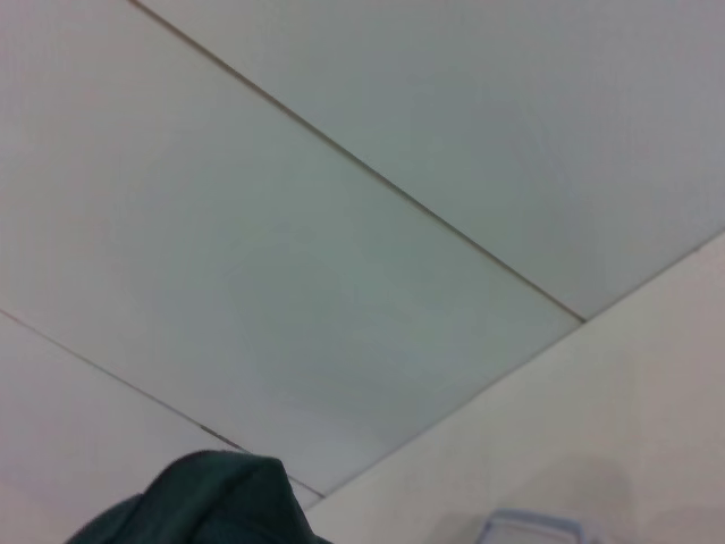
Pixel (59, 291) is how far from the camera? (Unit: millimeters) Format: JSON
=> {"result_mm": 587}
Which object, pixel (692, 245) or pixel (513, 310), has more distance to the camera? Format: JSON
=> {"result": "pixel (513, 310)"}
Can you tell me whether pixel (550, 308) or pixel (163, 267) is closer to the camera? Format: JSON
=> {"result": "pixel (550, 308)"}
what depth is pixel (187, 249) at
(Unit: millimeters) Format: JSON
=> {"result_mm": 508}
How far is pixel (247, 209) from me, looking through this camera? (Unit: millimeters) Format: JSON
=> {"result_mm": 462}
